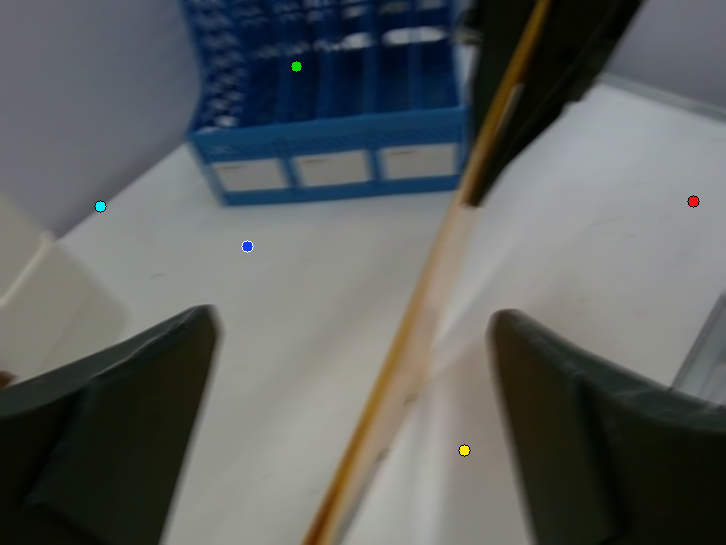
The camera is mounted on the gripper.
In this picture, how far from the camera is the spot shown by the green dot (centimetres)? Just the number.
65.4
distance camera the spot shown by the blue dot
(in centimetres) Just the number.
63.2
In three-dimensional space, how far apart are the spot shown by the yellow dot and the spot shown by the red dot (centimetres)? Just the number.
39.1
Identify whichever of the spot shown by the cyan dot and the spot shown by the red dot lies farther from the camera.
spot shown by the cyan dot
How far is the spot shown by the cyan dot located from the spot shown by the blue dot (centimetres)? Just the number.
25.8
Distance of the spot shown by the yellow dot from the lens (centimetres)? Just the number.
45.9
